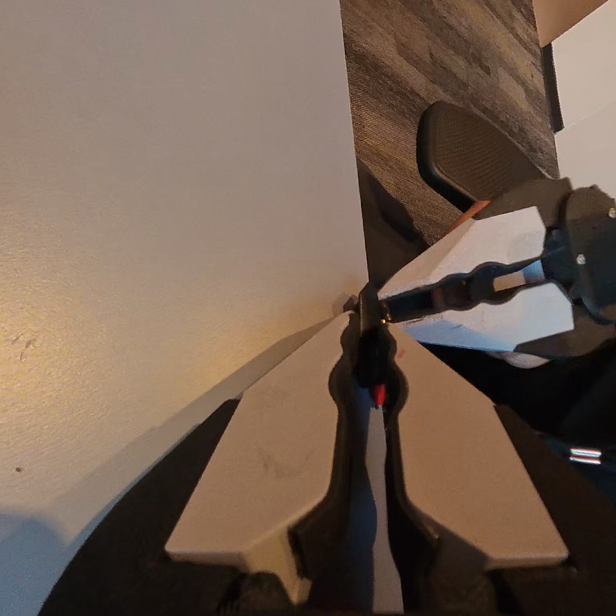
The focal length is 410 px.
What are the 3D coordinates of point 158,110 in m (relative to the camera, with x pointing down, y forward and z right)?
(-0.056, 0.138, -0.041)

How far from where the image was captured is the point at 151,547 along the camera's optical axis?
2.56 inches

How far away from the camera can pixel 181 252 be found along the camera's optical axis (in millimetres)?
129

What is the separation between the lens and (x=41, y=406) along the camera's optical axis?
9.9 cm

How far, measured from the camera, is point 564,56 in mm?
2429

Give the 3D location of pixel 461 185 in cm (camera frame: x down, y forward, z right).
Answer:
(-8.6, 29.7, 11.5)

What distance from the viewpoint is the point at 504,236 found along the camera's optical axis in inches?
7.24

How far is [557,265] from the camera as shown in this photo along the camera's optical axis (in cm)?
19.7

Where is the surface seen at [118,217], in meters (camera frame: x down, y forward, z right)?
(-0.022, 0.122, -0.048)

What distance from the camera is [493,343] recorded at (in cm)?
17.0

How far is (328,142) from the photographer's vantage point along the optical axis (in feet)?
0.58

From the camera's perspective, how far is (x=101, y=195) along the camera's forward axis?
121 mm
